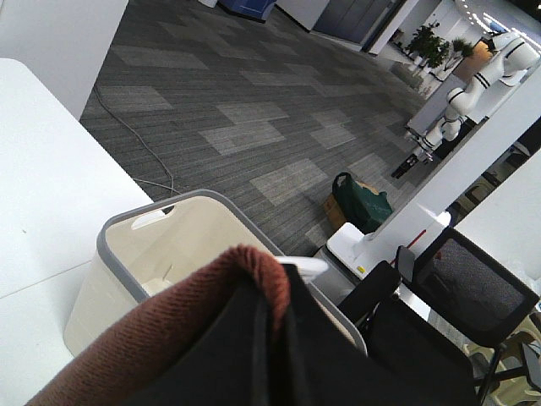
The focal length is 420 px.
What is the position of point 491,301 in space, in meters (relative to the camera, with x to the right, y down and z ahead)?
(0.829, 0.437, 1.570)

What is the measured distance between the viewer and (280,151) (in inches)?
129.86

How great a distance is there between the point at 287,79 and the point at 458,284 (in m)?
3.69

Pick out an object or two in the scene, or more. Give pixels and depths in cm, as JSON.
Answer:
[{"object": "towel", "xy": [169, 329], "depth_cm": 10.9}]

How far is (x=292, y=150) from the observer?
343.9 cm

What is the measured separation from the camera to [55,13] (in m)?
1.11

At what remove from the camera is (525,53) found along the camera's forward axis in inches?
61.09

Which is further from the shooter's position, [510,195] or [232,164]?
[510,195]

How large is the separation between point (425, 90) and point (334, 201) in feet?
16.74

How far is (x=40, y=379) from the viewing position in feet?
1.79

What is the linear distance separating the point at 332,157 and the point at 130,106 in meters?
1.88

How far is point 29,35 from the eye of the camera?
1.09 m

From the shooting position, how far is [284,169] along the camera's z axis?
3.12 metres

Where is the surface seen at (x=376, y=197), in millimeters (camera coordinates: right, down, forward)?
(727, 89, 2821)

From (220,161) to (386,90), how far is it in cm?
502.2

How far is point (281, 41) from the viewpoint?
607.8cm

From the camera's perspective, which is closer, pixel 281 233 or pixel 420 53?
pixel 281 233

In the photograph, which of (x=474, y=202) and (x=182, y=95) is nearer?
(x=182, y=95)
